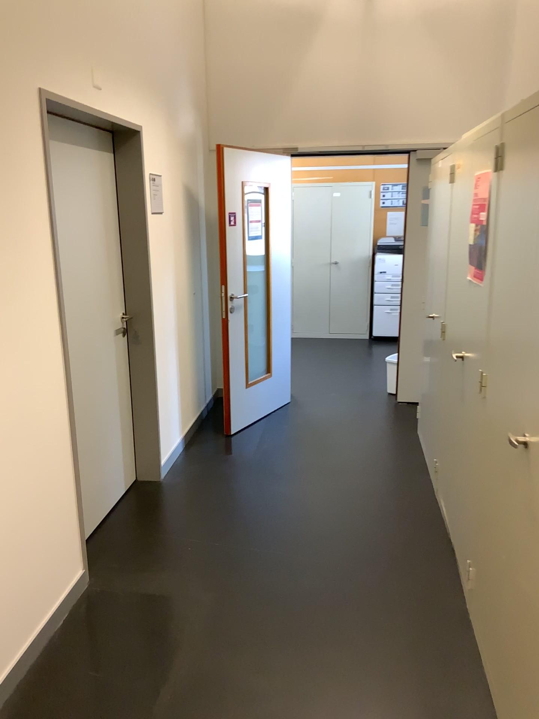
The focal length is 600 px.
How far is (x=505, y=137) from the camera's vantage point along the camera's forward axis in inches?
71.5

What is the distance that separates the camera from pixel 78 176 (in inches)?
110

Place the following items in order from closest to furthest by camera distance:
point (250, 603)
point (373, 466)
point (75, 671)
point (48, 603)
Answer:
1. point (75, 671)
2. point (48, 603)
3. point (250, 603)
4. point (373, 466)

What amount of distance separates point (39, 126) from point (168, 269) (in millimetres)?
1722

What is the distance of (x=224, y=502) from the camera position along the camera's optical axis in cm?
334

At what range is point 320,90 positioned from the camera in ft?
15.0

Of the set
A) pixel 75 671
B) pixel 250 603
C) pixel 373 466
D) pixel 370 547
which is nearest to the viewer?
pixel 75 671

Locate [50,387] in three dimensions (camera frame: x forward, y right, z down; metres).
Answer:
(2.25, -0.82, 0.14)

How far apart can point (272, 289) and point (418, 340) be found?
3.98ft

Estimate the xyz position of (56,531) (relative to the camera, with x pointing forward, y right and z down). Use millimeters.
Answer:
(2365, -841, 710)

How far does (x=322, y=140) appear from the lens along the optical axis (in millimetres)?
4605

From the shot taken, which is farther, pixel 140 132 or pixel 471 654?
pixel 140 132

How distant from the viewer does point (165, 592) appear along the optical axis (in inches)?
100

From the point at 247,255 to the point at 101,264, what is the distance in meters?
1.41

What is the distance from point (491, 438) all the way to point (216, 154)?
3.31 metres

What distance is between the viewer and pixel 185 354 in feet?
15.1

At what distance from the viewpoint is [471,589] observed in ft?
7.34

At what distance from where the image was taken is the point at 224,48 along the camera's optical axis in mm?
4566

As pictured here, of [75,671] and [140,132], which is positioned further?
[140,132]

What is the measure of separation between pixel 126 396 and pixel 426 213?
104 inches

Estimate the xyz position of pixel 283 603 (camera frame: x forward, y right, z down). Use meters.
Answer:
(2.47, 0.06, 1.04)

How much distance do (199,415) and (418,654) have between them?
287 cm

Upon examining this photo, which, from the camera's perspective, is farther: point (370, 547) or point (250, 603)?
point (370, 547)
